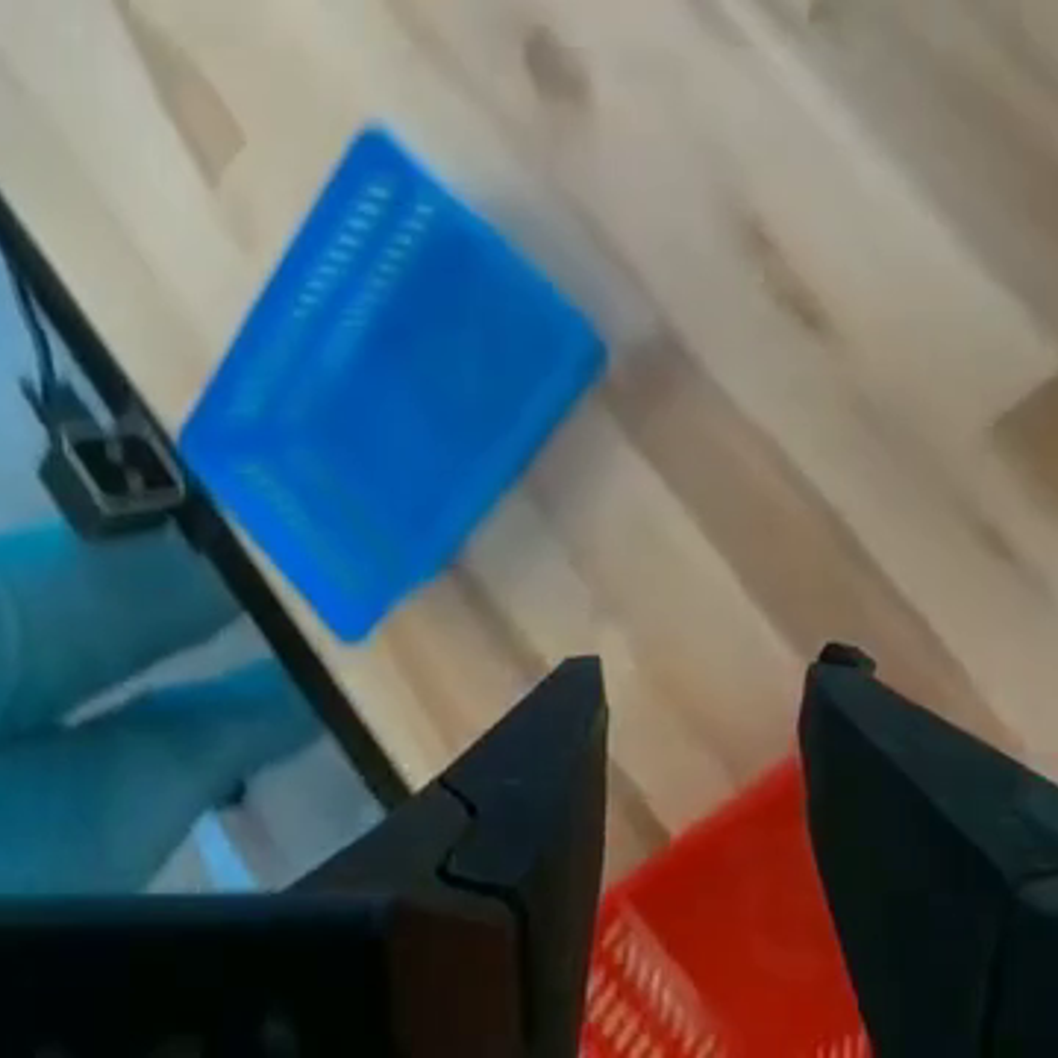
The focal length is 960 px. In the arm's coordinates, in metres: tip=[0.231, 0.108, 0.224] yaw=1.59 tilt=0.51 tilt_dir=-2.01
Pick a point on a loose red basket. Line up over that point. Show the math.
Loose red basket: at (721, 900)
Spot straight below the gripper: (966, 500)
Offset right in the image ~ -0.082 m
Offset up in the image ~ -0.161 m
Image right, in the arm's axes = (cos(yaw), sin(yaw)) = (cos(1.59), sin(1.59)) = (-0.019, 1.000)
Image up, in the arm's axes = (-sin(yaw), cos(yaw)) = (-1.000, -0.019)
Move = offset right * image right + offset up * image up = -0.082 * (-0.019, 1.000) + (-0.161) * (-1.000, -0.019) = (0.163, -0.079) m
New position = tip + move = (0.231, 0.108) + (0.163, -0.079) = (0.394, 0.029) m
Distance to move = sqrt(0.163**2 + (-0.079)**2) = 0.181 m
Lined up before the move (within 0.02 m)? 0.181 >= 0.02, so no
